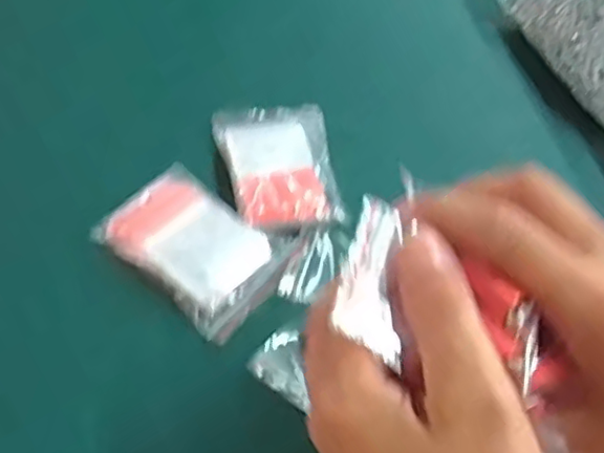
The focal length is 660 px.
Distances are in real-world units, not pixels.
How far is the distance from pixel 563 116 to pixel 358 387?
1.121 ft

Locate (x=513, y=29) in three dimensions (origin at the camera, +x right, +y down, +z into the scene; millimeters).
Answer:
(162, -151, 516)

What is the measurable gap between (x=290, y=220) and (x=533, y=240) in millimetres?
205

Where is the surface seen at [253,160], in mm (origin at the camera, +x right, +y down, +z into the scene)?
(-32, -43, 432)

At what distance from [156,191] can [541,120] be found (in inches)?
10.68

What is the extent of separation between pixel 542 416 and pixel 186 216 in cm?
24.7

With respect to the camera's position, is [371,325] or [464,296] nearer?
[464,296]

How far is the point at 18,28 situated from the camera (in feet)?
1.84

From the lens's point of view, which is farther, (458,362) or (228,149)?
(228,149)

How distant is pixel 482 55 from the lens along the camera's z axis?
51.7 cm

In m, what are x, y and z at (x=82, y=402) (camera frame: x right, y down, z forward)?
(-0.118, 0.095, 0.352)

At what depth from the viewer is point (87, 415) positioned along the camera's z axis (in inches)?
13.69

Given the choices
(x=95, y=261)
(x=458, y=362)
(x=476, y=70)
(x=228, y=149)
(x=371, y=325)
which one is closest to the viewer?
(x=458, y=362)

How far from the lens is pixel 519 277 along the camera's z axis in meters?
0.21

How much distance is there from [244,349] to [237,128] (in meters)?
0.17

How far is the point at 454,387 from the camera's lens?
19.2cm

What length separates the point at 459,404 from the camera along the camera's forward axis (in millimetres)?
190

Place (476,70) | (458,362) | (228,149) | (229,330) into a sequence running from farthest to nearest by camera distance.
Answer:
(476,70)
(228,149)
(229,330)
(458,362)

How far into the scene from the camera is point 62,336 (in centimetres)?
37.7

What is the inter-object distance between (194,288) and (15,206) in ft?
0.53

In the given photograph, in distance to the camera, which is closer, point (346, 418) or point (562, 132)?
point (346, 418)

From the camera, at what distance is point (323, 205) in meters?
0.41

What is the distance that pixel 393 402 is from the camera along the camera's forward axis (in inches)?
7.89
